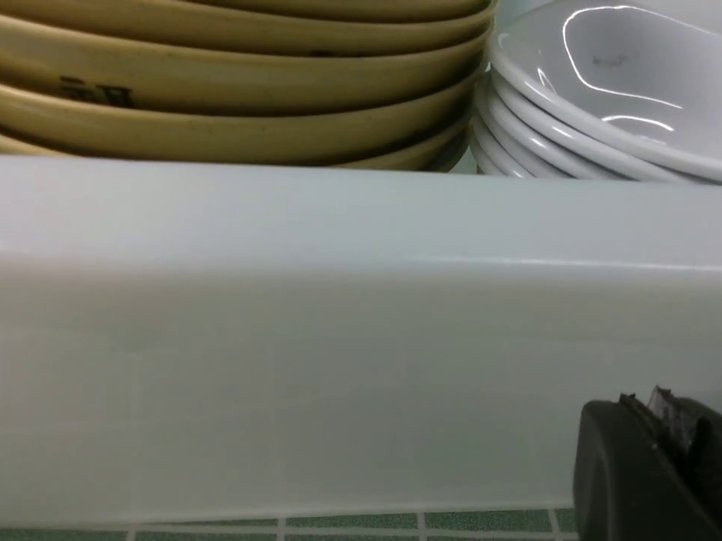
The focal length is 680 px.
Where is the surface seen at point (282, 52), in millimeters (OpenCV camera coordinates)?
(-21, -57, 181)

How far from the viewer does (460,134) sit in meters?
0.238

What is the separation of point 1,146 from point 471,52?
143mm

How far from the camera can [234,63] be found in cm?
17.5

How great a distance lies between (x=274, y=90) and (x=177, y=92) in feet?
0.083

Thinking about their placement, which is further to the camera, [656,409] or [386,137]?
[386,137]

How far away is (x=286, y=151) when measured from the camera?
197 millimetres

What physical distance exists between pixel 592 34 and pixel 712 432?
191 mm

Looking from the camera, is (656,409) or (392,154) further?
(392,154)

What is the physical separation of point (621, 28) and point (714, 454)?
0.655ft

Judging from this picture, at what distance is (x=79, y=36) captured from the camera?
171 millimetres

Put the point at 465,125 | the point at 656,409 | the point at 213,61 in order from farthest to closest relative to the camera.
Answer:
1. the point at 465,125
2. the point at 213,61
3. the point at 656,409

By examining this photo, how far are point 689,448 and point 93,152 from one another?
0.547 ft

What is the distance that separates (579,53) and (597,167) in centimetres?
8.8

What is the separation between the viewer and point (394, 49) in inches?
7.65

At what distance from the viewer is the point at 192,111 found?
18.6 centimetres

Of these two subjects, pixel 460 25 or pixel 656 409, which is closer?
pixel 656 409

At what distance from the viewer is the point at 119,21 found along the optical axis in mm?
171

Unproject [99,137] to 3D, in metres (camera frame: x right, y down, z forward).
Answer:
(-0.071, -0.036, 0.189)

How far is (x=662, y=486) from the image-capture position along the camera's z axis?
0.088 metres

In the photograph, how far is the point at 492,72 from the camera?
221 millimetres

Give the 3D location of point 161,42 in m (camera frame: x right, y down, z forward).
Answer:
(-0.050, -0.058, 0.175)

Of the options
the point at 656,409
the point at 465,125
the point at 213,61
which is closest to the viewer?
the point at 656,409
